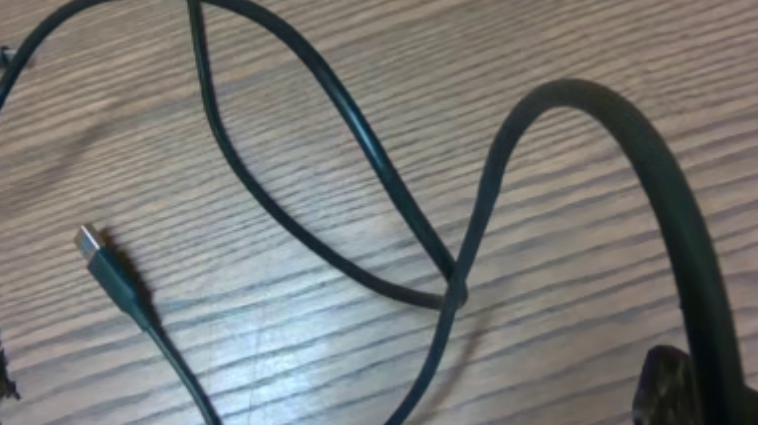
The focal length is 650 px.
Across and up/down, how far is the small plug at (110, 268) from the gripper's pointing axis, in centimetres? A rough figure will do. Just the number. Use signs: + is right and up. -9, -9
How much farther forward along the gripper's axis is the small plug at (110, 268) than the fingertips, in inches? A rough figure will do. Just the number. 6
